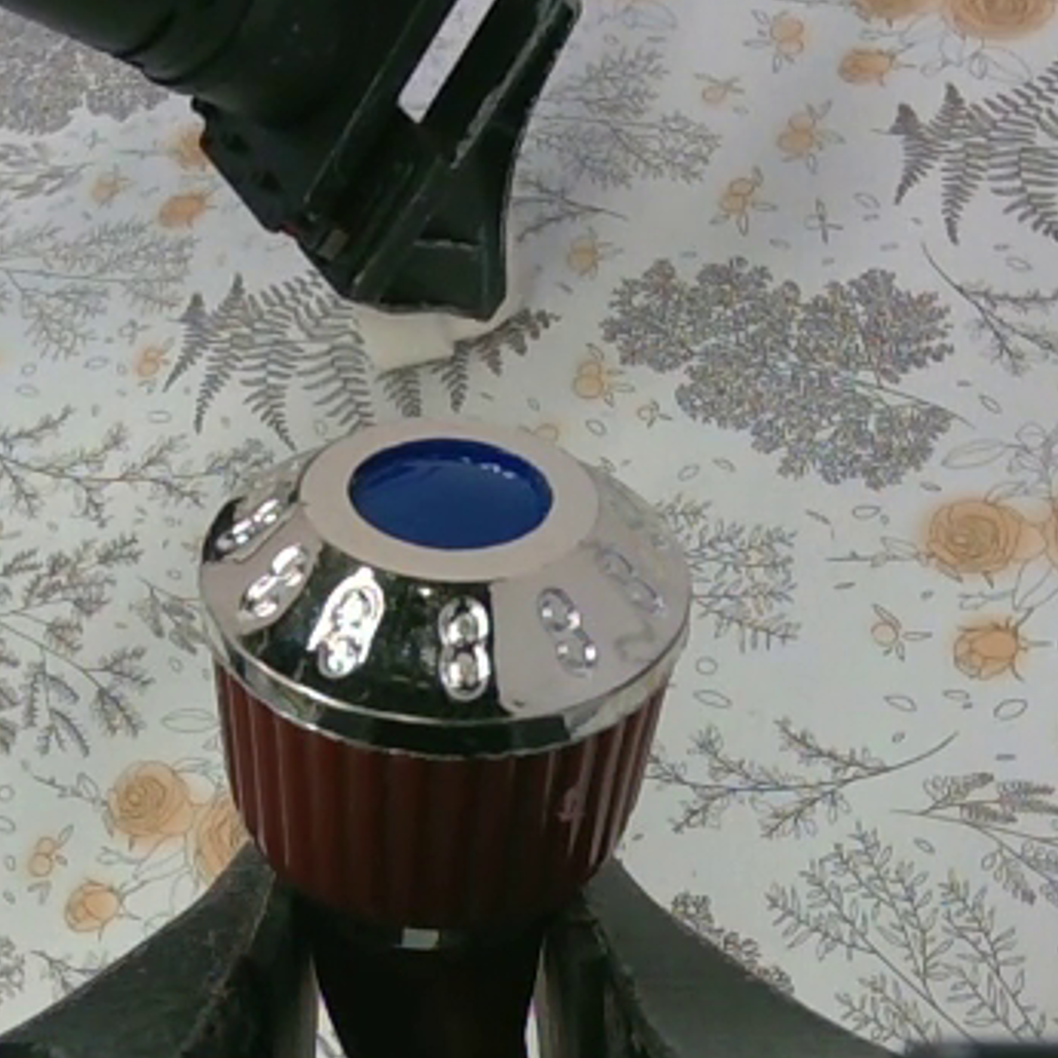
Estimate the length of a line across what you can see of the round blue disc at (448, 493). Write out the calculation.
True size ≈ 1.6 cm
Edge pixels: (351, 493), (550, 493)
Apparent size = 550 - 351 = 199 px
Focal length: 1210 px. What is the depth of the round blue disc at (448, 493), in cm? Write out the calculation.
Distance = focal length * true size / apparent size = 1210 * 1.6 / 199 = 9.7 cm
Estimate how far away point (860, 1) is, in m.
0.477
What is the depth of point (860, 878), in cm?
34.5
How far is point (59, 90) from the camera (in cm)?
57.2
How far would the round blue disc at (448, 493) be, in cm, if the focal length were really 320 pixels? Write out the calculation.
Distance = focal length * true size / apparent size = 320 * 1.6 / 199 = 2.6 cm
